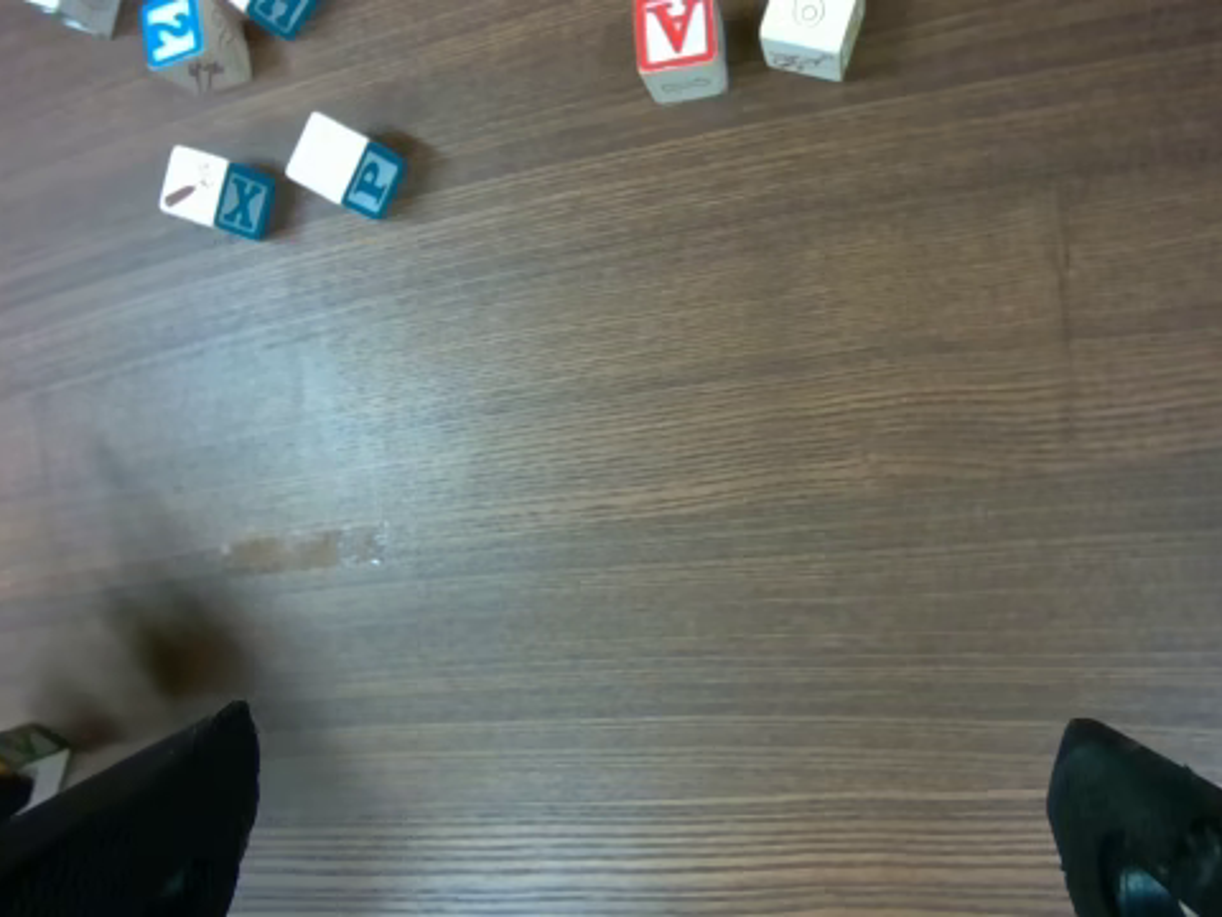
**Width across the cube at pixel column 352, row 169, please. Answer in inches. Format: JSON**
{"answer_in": 1.2}

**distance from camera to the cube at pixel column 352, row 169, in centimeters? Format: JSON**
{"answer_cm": 33.9}

